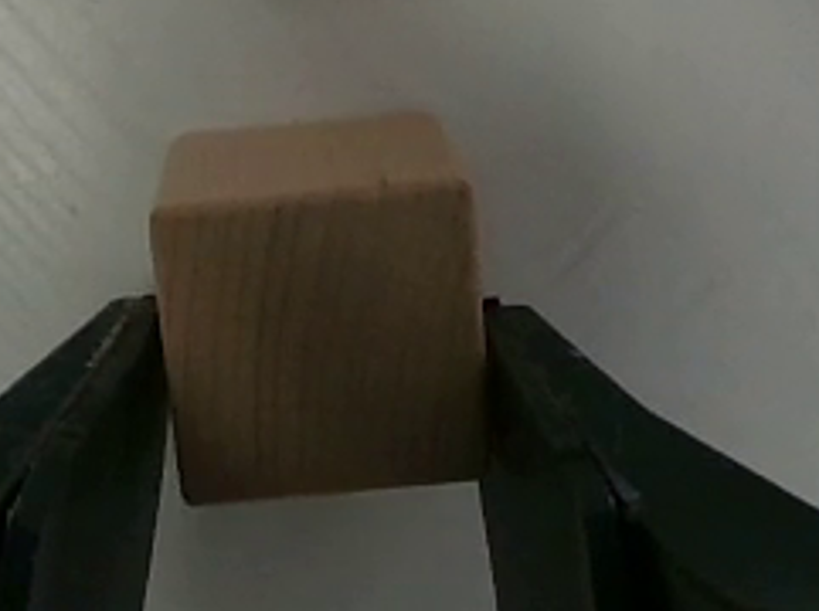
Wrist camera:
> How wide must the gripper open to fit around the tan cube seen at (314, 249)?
30 millimetres
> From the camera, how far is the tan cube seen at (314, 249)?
127 millimetres
